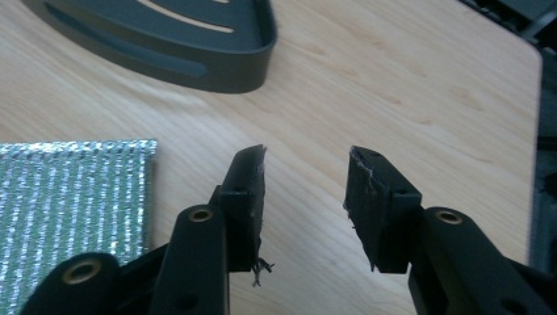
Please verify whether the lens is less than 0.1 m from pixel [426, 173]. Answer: No
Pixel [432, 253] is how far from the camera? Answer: 6.3 cm
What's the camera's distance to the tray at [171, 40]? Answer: 18.2 cm
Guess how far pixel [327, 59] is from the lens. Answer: 26.5 cm
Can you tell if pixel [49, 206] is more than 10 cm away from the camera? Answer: Yes
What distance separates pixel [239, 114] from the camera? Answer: 21.1 cm
